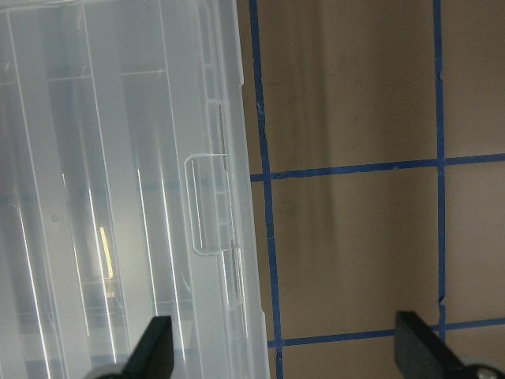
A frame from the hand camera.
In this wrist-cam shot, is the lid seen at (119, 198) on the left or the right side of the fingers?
left
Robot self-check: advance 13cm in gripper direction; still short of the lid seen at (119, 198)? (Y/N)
Y.
